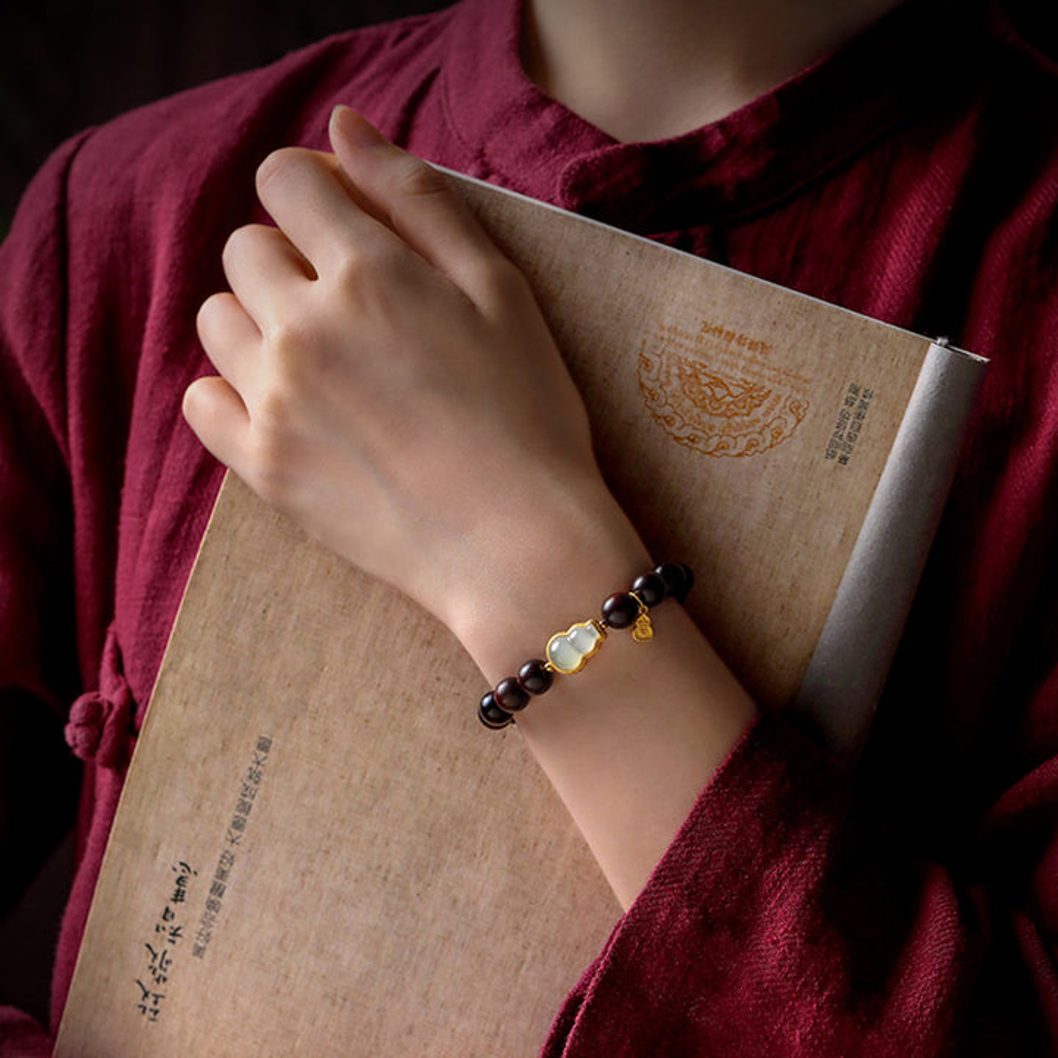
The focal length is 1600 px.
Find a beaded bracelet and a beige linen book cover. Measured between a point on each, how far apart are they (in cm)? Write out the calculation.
Beaded bracelet: pixel (585, 641), depth ≈ 40.8 cm
Beige linen book cover: pixel (379, 738), depth ≈ 43.2 cm
Difference across the image ≈ 6.1 cm
Depth difference = 43.2 - 40.8 = 2.4 cm
Total distance = √(difference across the image² + depth difference²) = √(6.1² + 2.4²) = 6.6 cm
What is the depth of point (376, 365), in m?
0.42
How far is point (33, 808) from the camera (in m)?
0.56
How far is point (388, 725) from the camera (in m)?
0.43
